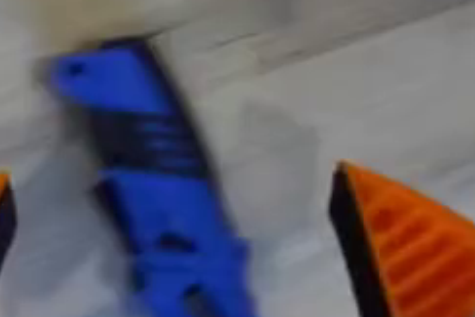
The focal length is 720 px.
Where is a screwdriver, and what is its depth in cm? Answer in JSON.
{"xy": [165, 255], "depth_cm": 30.2}
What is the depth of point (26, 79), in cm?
32.0
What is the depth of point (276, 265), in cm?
36.0
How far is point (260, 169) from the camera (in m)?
0.355
